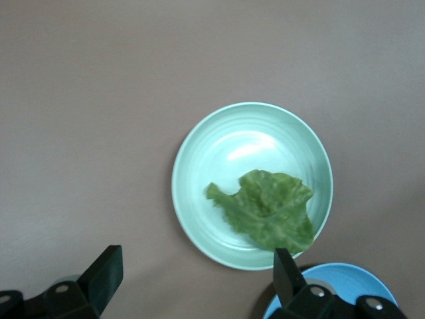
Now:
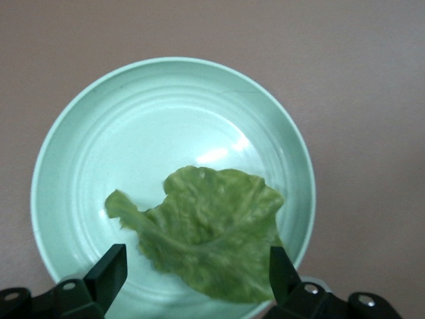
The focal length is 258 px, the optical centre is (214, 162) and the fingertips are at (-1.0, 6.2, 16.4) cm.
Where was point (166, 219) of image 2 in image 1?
[243, 201]
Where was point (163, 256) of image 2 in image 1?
[242, 223]
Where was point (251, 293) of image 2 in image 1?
[292, 247]
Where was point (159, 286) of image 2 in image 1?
[234, 240]
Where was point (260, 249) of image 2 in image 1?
[296, 223]
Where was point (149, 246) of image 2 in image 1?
[234, 216]
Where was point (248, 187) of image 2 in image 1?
[292, 184]
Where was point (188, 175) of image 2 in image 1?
[255, 175]
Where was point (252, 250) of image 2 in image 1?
[291, 223]
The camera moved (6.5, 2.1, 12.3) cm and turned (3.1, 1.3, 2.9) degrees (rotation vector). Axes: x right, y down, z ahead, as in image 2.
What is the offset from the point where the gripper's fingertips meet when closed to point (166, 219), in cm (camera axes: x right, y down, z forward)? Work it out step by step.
In image 1: (243, 201)
Lens distortion: small
Corrected for the turn = (243, 201) rotated by (-3.1, -1.3, -2.9) degrees = (240, 214)
Disparity in x = 240 − 166 = 74 px
Pixels from centre = 240 − 214 = 26 px
Depth = (focal length × move right − pixels from centre × move ahead) / disparity = (258 × 6.5 − 26 × 12.3) / 74 = (1677 − 319.8) / 74 = 1357.2 / 74 = 18.3 cm
Right of the camera = (x − centre x) × depth / focal length = (166 − 214) × 18.3 / 258 = -3.4 cm
Down from the camera = (y − centre y) × depth / focal length = (219 − 162) × 18.3 / 258 = 4.0 cm
From the fingertips = (right, down, depth) − fingertips = (-3.4, 4.0, 18.3) − (-1.0, 6.2, 16.4) = (-2.4, -2.2, 1.9) cm
Between the fingers? no
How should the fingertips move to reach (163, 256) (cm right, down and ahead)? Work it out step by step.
In image 1: (242, 223)
Lens distortion: small
Corrected for the turn = (242, 223) rotated by (-3.1, -1.3, -2.9) degrees = (240, 236)
Disparity in x = 240 − 163 = 77 px
Pixels from centre = 240 − 214 = 26 px
Depth = (focal length × move right − pixels from centre × move ahead) / disparity = (258 × 6.5 − 26 × 12.3) / 77 = (1677 − 319.8) / 77 = 1357.2 / 77 = 17.6 cm
Right of the camera = (x − centre x) × depth / focal length = (163 − 214) × 17.6 / 258 = -3.5 cm
Down from the camera = (y − centre y) × depth / focal length = (256 − 162) × 17.6 / 258 = 6.4 cm
From the fingertips = (right, down, depth) − fingertips = (-3.5, 6.4, 17.6) − (-1.0, 6.2, 16.4) = (-2.5, 0.2, 1.2) cm
Between the fingers? maybe
